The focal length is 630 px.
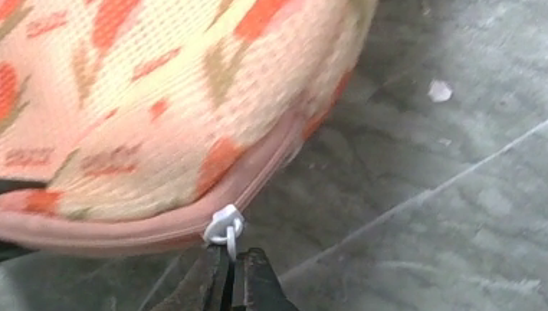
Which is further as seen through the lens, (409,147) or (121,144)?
(409,147)

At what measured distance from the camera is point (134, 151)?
0.501 ft

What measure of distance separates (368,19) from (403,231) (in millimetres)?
68

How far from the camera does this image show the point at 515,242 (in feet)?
0.591

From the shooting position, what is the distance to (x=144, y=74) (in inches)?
7.28

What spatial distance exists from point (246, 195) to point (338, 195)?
2.58 inches

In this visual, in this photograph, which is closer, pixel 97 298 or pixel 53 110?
pixel 53 110

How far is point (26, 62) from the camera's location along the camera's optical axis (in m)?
0.217

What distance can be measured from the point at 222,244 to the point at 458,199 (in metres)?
0.085

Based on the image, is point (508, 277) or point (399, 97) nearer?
point (508, 277)

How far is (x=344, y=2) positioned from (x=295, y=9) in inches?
0.51

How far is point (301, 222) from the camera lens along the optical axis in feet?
0.690

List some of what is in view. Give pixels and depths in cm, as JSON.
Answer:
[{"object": "bag", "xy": [187, 0], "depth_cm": 19.3}]

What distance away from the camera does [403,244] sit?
0.194 m

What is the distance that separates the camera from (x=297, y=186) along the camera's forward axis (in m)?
0.215

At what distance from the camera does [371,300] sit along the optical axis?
0.193m

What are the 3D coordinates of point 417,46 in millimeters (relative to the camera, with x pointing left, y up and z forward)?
(-48, 36, 210)

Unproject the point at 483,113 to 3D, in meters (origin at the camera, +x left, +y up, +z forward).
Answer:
(-0.065, 0.013, 0.194)
